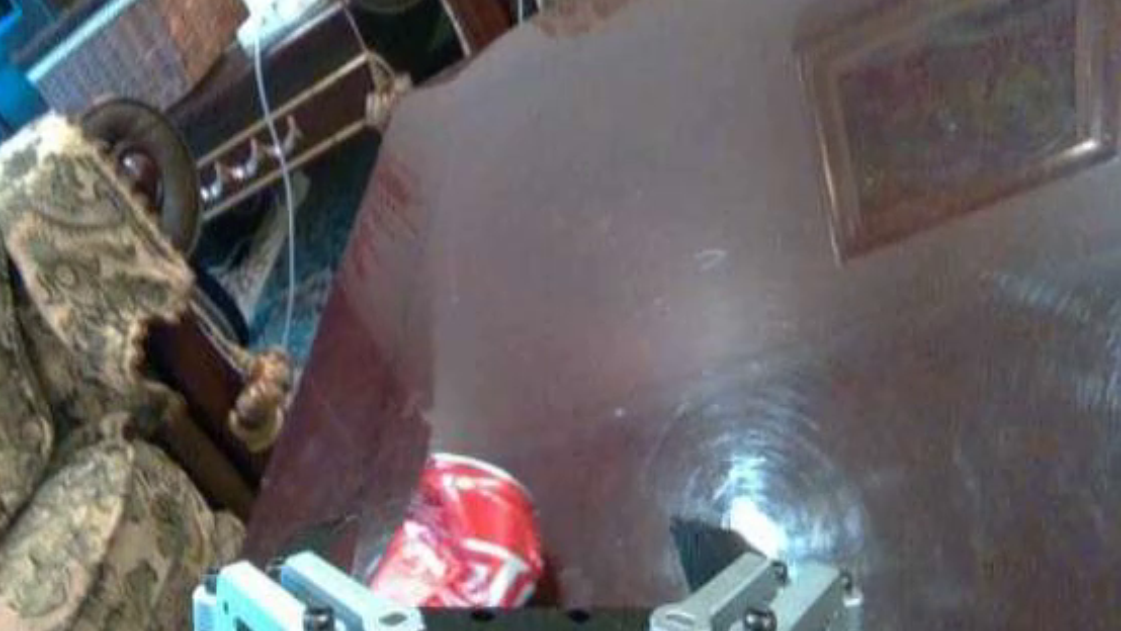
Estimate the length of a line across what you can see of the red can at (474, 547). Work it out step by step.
True span ≈ 5.9 cm
Endpoints: (406, 513), (540, 580)
Span in the image = √((540 - 406)² + (580 - 513)²) = 150 px
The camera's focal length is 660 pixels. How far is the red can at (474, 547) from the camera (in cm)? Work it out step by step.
Distance from the camera = focal length × true span / span in the image = 660 × 5.9 / 150 = 26.0 cm
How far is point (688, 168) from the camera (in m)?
0.407
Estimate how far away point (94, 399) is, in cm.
80.6
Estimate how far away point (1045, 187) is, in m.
0.273
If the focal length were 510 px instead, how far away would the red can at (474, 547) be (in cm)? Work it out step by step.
Distance from the camera = focal length × true span / span in the image = 510 × 5.9 / 150 = 20.1 cm
